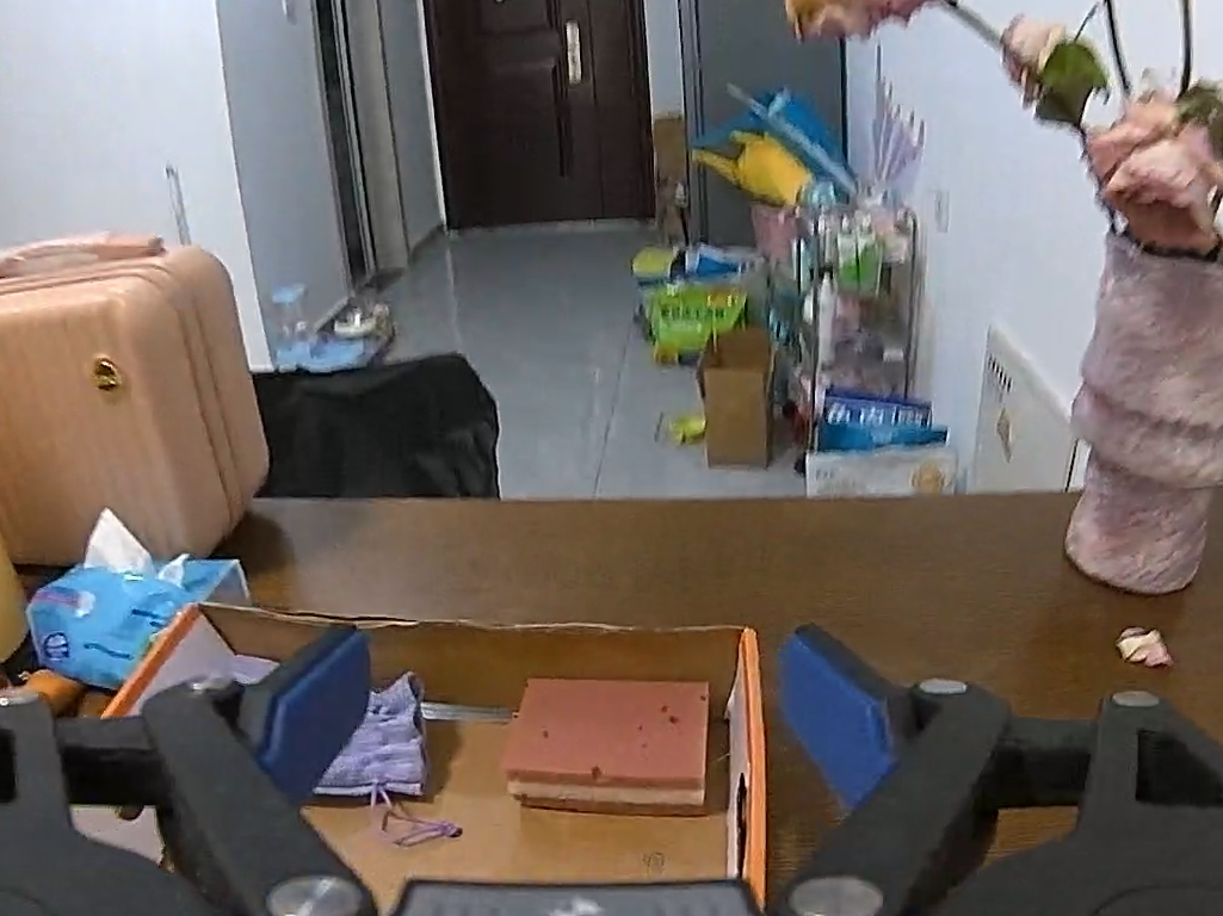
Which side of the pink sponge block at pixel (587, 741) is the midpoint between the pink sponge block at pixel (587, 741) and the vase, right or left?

Right.

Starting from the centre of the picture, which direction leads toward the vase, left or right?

Right.

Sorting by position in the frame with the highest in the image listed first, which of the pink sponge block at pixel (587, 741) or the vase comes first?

The vase.

